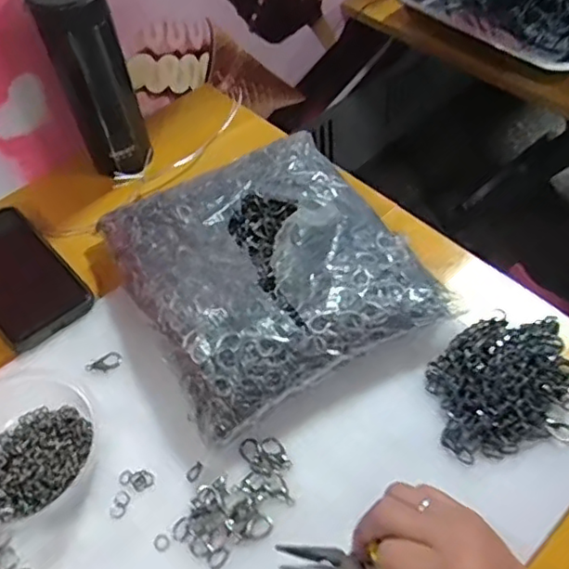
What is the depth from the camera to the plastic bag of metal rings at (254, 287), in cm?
52.8
